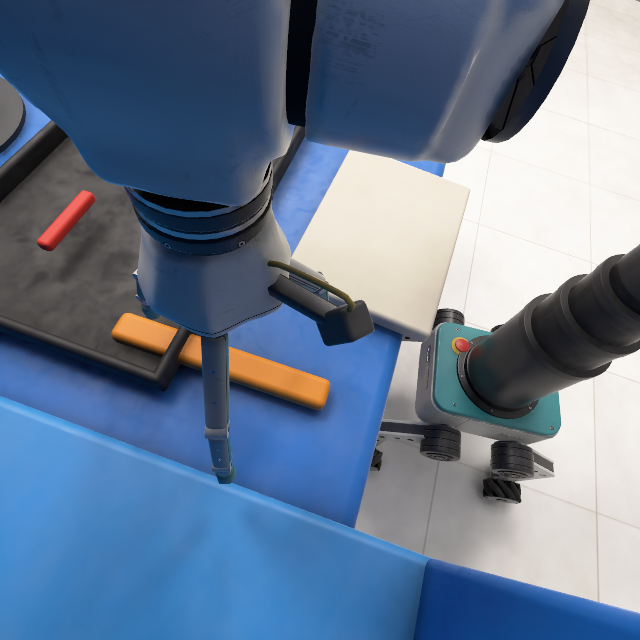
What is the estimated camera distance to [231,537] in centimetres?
34.0

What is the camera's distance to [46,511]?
331 mm

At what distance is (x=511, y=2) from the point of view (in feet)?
0.25

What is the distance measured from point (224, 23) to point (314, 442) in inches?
15.35

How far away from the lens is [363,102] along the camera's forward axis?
91 millimetres

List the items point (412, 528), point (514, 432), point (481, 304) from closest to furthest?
1. point (514, 432)
2. point (412, 528)
3. point (481, 304)

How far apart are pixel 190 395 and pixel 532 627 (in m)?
0.34

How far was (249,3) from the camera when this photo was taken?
73 millimetres

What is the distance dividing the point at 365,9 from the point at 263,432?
389 mm

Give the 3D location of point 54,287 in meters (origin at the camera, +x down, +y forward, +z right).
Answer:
(-0.038, 0.449, -0.311)

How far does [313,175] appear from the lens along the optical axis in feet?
1.96

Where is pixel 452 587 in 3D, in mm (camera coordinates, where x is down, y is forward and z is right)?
(204, 292, 101)

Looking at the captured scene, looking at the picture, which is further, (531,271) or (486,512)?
(531,271)

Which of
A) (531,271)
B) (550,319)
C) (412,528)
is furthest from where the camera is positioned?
(531,271)

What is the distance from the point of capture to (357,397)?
1.456 feet

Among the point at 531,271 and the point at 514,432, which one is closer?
the point at 514,432

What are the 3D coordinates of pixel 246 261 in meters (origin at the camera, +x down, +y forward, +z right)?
(-0.027, 0.178, -0.034)

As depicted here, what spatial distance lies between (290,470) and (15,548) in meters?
0.24

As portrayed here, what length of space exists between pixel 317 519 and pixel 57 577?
8.57 inches

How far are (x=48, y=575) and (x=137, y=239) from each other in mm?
361

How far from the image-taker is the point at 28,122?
0.57m

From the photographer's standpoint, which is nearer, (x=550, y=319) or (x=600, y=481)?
(x=550, y=319)

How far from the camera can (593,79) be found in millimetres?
2302
